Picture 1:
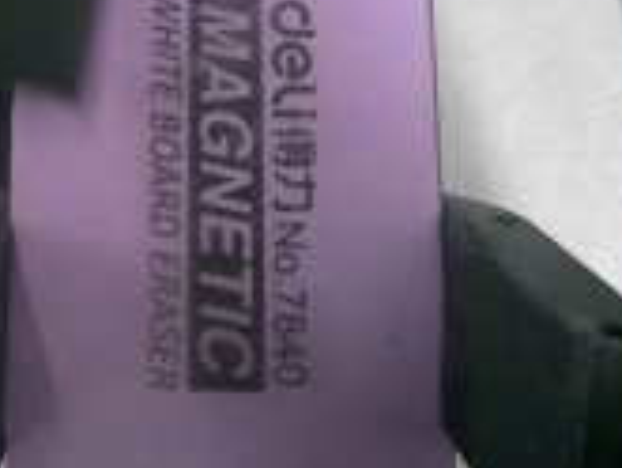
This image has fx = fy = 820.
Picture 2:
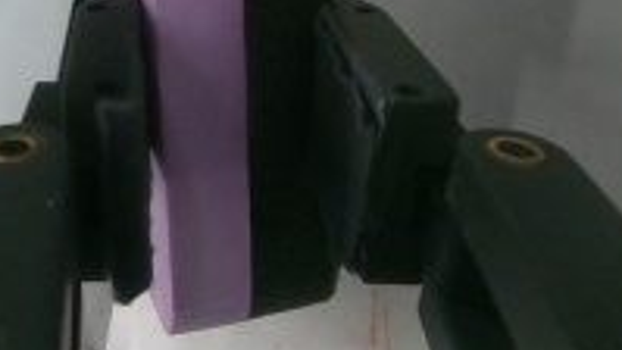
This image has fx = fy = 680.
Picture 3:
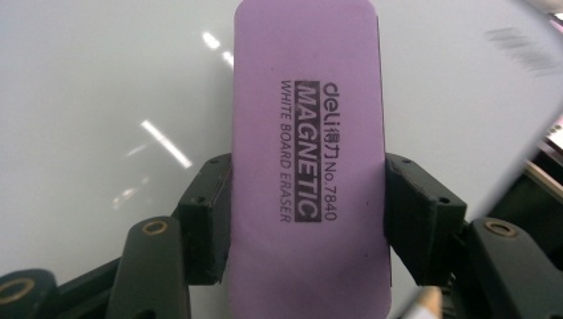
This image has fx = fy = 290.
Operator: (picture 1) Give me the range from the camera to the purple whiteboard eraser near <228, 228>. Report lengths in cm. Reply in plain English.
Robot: Around 8.9 centimeters.
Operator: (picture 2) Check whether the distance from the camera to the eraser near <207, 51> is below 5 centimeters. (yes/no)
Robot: No.
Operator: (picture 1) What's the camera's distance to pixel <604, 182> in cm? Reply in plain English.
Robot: Looks like 15.0 centimeters.
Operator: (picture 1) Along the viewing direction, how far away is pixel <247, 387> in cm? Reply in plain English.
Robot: I'd say 8.9 centimeters.
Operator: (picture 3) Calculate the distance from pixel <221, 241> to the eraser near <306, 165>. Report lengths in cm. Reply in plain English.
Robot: 3.4 centimeters
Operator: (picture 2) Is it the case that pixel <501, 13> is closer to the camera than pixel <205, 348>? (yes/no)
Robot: Yes.
